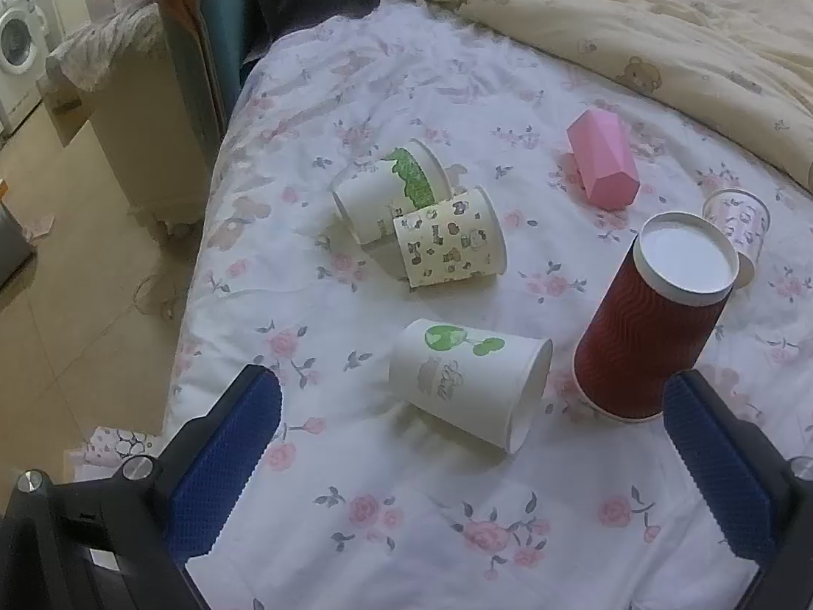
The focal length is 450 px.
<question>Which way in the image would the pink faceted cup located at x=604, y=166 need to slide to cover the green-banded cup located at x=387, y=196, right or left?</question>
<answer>Left</answer>
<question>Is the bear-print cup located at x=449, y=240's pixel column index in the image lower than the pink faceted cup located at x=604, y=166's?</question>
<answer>Yes</answer>
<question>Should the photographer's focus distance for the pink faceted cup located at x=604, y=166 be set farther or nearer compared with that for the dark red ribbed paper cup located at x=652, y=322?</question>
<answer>Farther</answer>
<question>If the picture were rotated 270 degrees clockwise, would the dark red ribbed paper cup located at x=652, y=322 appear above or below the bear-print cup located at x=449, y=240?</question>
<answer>Above</answer>
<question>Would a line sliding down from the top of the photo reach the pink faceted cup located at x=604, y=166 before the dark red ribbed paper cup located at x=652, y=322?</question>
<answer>Yes</answer>
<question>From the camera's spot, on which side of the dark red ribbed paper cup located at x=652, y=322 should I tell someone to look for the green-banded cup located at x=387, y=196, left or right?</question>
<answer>Left</answer>
